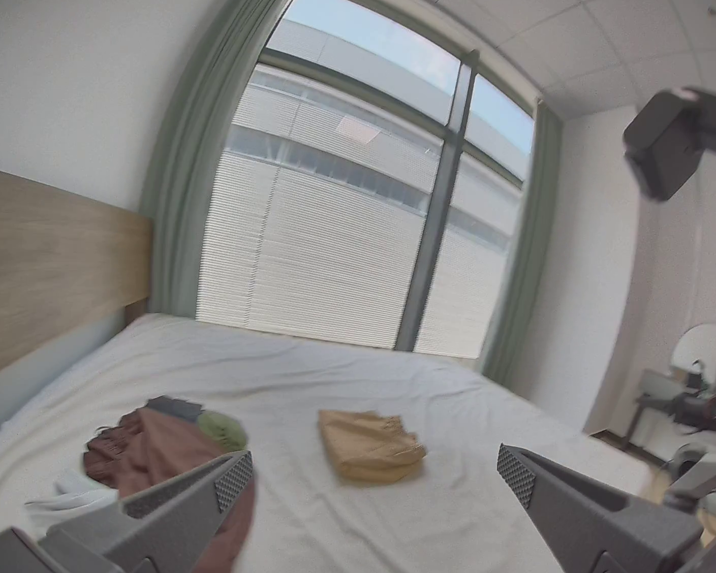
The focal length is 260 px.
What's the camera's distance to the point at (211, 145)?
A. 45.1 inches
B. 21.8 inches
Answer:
A.
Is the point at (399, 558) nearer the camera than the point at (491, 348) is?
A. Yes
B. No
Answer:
A.
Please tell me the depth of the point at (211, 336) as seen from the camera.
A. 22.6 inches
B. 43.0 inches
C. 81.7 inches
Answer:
B.
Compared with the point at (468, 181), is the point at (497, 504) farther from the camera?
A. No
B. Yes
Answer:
A.
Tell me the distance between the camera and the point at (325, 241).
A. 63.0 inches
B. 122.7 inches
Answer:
A.
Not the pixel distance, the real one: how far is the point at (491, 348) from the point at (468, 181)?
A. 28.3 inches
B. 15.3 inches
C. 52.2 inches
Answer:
C.
